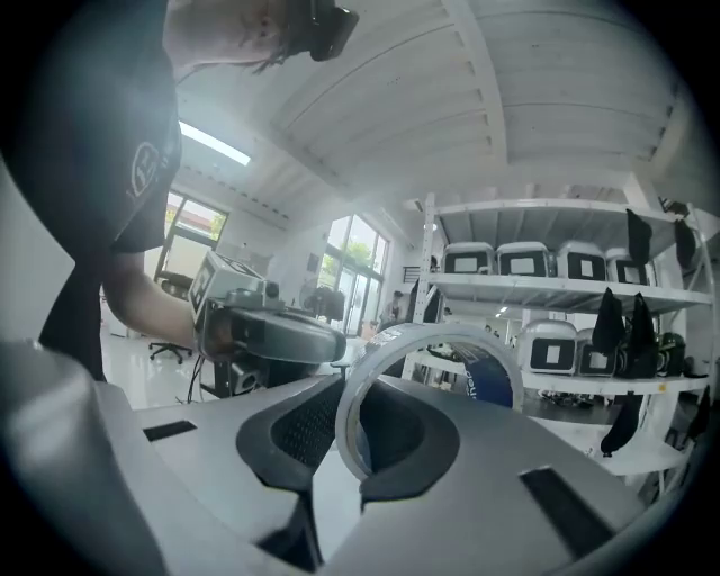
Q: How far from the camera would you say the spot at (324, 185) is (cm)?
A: 200.9 cm from the camera.
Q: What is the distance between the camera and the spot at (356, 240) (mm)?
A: About 5139 mm from the camera.
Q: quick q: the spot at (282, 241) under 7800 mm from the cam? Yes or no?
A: yes
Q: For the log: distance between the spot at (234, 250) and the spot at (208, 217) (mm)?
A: roughly 730 mm
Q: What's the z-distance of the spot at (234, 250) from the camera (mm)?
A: Somewhere near 2518 mm.
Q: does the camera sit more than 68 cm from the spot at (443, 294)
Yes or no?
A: yes
